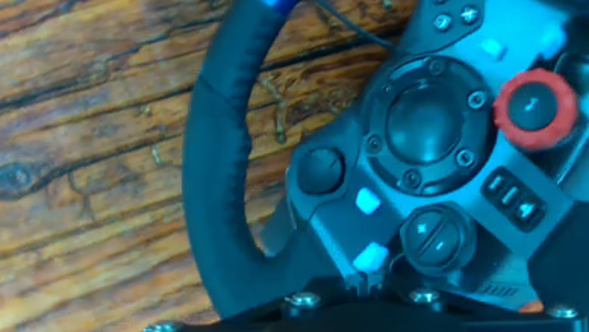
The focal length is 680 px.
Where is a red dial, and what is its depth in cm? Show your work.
Pixel: (536, 103)
Endpoints: (506, 136), (567, 82)
Size in pixels = √((567 - 506)² + (136 - 82)²) = 81 px
True size ≈ 3.5 cm
Depth = focal length · true size / size in pixels = 680 · 3.5 / 81 = 29.4 cm
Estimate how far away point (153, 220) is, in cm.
48.5
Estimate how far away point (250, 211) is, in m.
0.498
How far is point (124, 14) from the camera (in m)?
0.451
